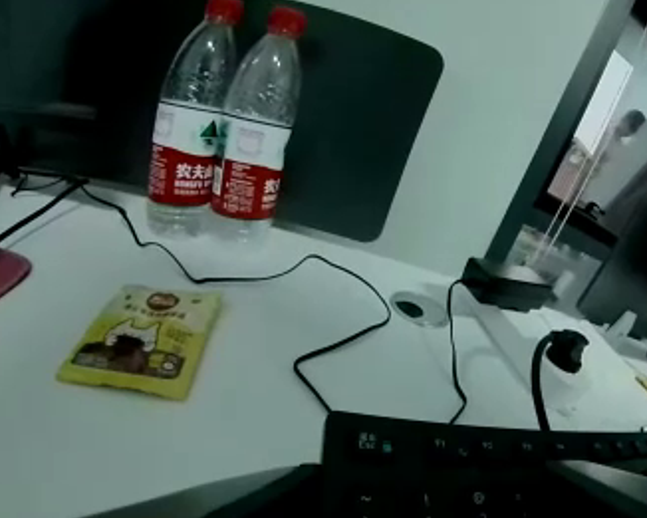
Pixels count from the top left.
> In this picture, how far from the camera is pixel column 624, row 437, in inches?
I'd estimate 3.2 inches.
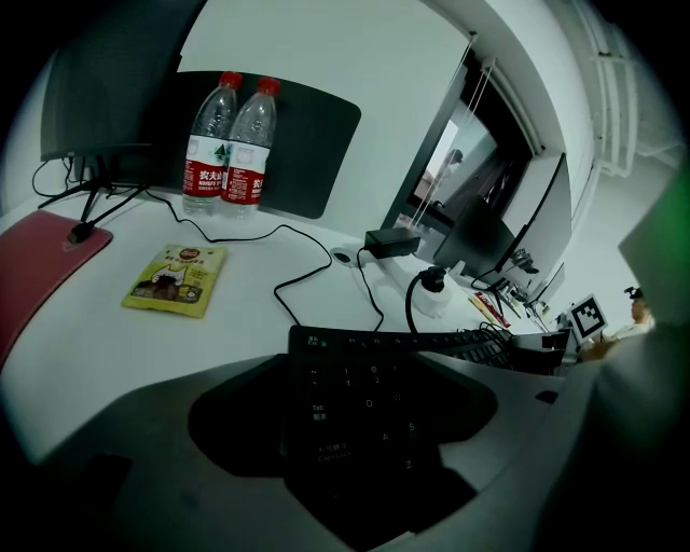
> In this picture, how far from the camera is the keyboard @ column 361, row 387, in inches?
I'd estimate 3.7 inches.
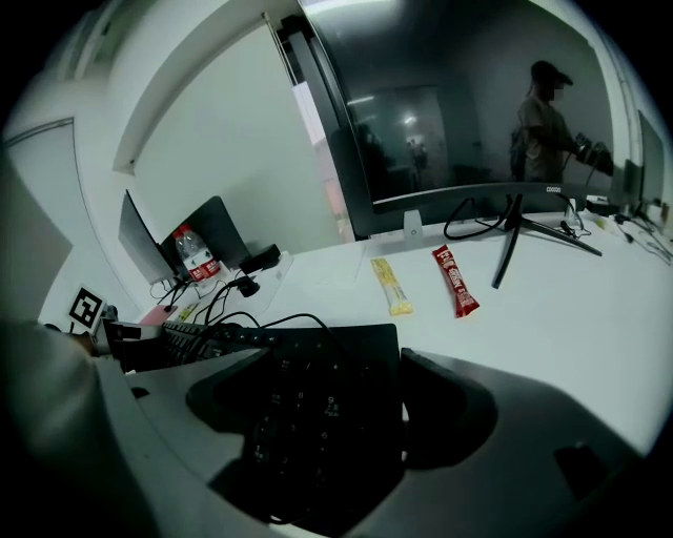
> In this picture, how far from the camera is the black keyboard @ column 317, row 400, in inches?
I'd estimate 3.2 inches.
